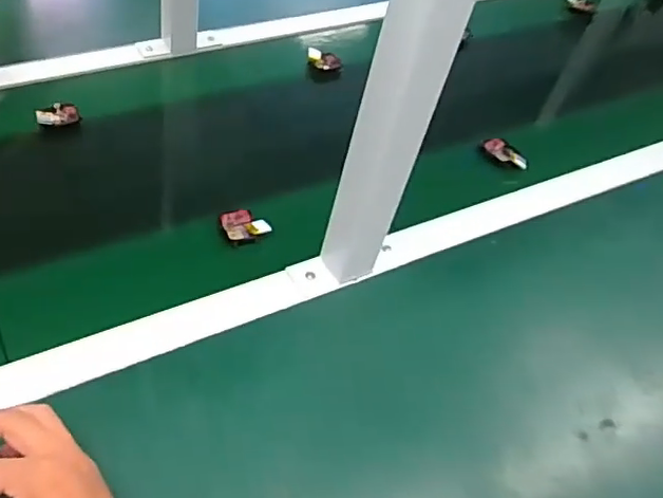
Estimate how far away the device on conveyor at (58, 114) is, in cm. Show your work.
Endpoints: (35, 119), (80, 114)
True size ≈ 5.5 cm
Apparent size = sqrt((80 - 35)^2 + (119 - 114)^2) = 45 px
Focal length ≈ 610 px
Distance = focal length * true size / apparent size = 610 * 5.5 / 45 = 74.6 cm
